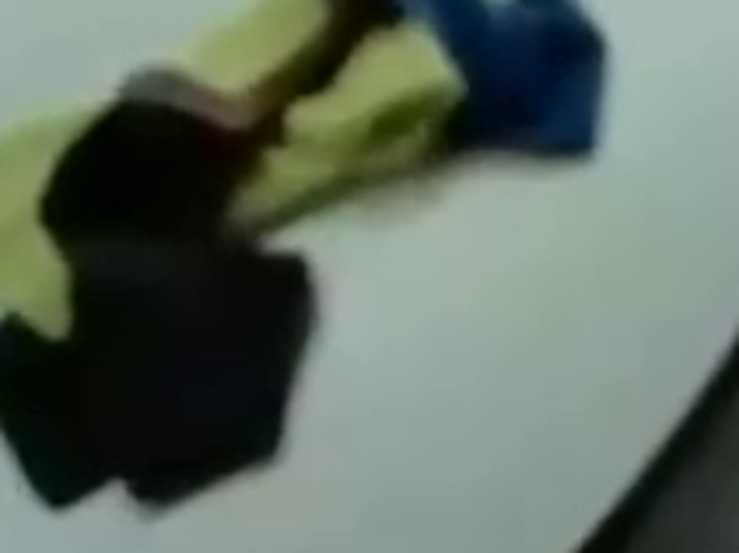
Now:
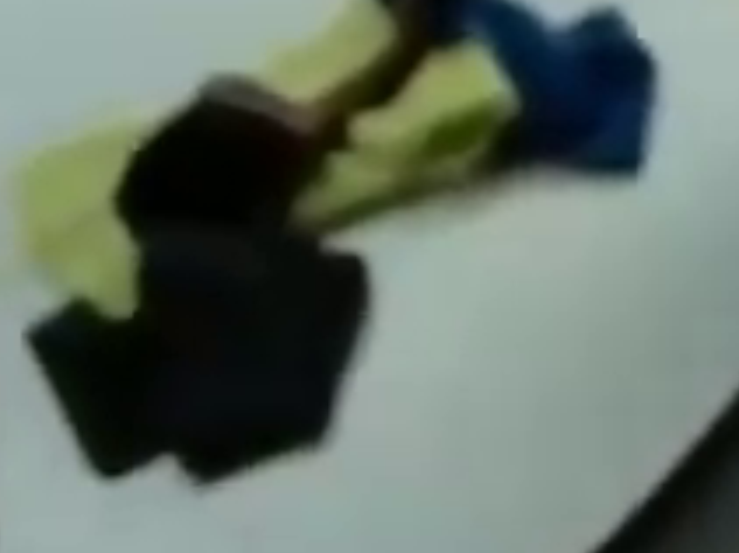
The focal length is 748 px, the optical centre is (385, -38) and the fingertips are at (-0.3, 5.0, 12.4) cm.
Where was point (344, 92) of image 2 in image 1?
[278, 80]
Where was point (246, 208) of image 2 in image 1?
[177, 214]
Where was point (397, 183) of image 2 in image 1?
[338, 175]
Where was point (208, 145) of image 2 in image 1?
[133, 149]
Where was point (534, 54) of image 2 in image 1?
[478, 31]
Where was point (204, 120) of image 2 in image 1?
[129, 121]
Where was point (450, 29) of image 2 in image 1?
[389, 7]
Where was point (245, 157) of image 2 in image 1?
[174, 162]
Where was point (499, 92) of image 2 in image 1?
[442, 74]
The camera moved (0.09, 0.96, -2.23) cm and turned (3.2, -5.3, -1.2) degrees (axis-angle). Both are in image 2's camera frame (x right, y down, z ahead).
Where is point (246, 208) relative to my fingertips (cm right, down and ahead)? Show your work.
Match in image 1: (177, 214)
Lens distortion: too large to triangulate
Depth ≈ 30.5 cm
Right of the camera ≈ -5.9 cm
Down from the camera ≈ 10.6 cm
From the fingertips = (right, down, depth) - fingertips = (-5.9, 10.6, 30.5) - (-0.3, 5.0, 12.4) = (-5.6, 5.6, 18.1) cm
If I closed now, would that point be between the fingertips? no
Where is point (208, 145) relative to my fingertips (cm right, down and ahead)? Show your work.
Match in image 1: (133, 149)
Lens distortion: too large to triangulate
Depth ≈ 29.3 cm
Right of the camera ≈ -7.2 cm
Down from the camera ≈ 7.5 cm
From the fingertips = (right, down, depth) - fingertips = (-7.2, 7.5, 29.3) - (-0.3, 5.0, 12.4) = (-6.9, 2.5, 16.9) cm
If I closed now, would that point be between the fingertips? no
